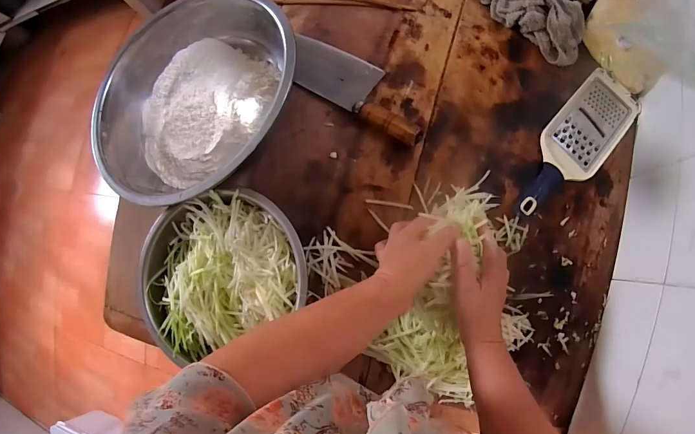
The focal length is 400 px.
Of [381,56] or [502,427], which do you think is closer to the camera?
[502,427]

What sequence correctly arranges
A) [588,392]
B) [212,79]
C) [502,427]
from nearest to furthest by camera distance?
[502,427] < [588,392] < [212,79]

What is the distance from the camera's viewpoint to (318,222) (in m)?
0.52

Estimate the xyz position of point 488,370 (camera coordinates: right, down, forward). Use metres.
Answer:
(0.135, 0.146, 0.344)

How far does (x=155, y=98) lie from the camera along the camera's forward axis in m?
0.56

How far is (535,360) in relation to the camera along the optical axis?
1.506 feet

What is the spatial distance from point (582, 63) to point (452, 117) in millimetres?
228

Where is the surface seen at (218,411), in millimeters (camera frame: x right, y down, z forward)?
(-97, 131, 246)

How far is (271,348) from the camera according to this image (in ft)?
0.96

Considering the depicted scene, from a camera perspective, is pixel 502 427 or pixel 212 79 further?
pixel 212 79

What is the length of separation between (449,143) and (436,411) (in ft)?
1.18

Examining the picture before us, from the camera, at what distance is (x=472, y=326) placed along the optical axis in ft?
1.22

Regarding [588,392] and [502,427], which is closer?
[502,427]

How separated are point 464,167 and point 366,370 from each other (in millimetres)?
295

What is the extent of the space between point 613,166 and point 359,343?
0.43m

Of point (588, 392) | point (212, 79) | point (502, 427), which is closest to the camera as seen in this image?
point (502, 427)

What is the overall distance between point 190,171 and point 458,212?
0.36m

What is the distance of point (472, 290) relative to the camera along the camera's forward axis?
0.38m

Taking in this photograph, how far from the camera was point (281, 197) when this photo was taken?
1.720 feet

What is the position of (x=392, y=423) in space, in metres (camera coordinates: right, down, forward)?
(0.022, 0.107, 0.185)

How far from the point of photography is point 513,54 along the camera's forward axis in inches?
20.04

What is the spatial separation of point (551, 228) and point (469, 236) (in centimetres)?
15.1

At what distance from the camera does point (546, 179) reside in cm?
47.9
